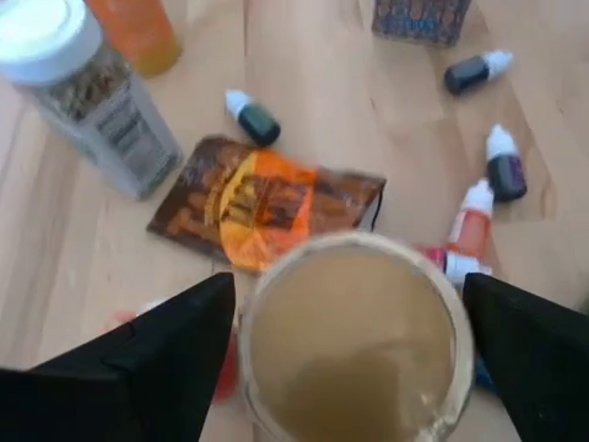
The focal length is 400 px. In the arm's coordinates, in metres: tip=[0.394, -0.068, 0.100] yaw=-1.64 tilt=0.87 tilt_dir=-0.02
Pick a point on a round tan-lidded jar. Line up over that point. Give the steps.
Round tan-lidded jar: pixel (350, 338)
Going straight down, the gripper lands at: (352, 293)
Gap right in the image: about -0.002 m
Gap up in the image: about -0.014 m
Image right, in the arm's axes = (cos(yaw), sin(yaw)) = (cos(-1.64), sin(-1.64)) = (-0.069, -0.998)
Image up, in the arm's axes = (-sin(yaw), cos(yaw)) = (0.998, -0.069)
Move = gap right * image right + gap up * image up = -0.002 * (-0.069, -0.998) + (-0.014) * (0.998, -0.069) = (-0.014, 0.003) m
Goal = tip + move = (0.394, -0.068) + (-0.014, 0.003) = (0.380, -0.065) m
Distance to move = sqrt((-0.014)^2 + 0.003^2) = 0.014 m
Lined up to begin with (within 0.02 m)? 0.014 < 0.02, so yes
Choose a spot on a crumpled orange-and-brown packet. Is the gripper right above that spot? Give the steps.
Crumpled orange-and-brown packet: pixel (265, 209)
Going straight down, the gripper lands at: (352, 293)
Gap right in the image: about -0.045 m
Gap up in the image: about 0.082 m
Image right, in the arm's axes = (cos(yaw), sin(yaw)) = (cos(-1.64), sin(-1.64)) = (-0.069, -0.998)
Image up, in the arm's axes = (-sin(yaw), cos(yaw)) = (0.998, -0.069)
Move = gap right * image right + gap up * image up = -0.045 * (-0.069, -0.998) + 0.082 * (0.998, -0.069) = (0.085, 0.039) m
Goal = tip + move = (0.394, -0.068) + (0.085, 0.039) = (0.479, -0.029) m
Distance to move = sqrt(0.085^2 + 0.039^2) = 0.094 m
Lined up (within 0.02 m)? 0.094 >= 0.02, so no
